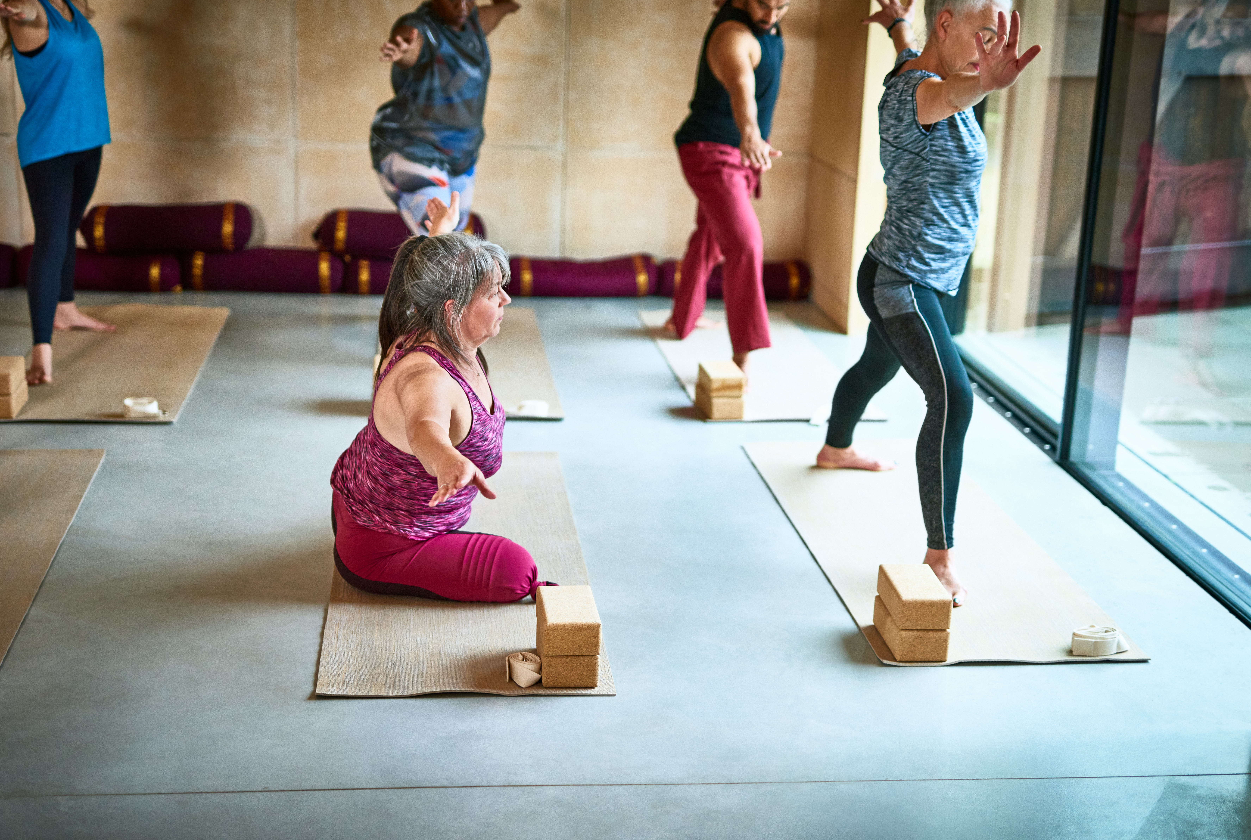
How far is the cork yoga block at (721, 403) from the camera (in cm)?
459.8
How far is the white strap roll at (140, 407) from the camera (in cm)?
432.8
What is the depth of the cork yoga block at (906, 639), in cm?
292.6
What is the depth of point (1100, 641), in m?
2.977
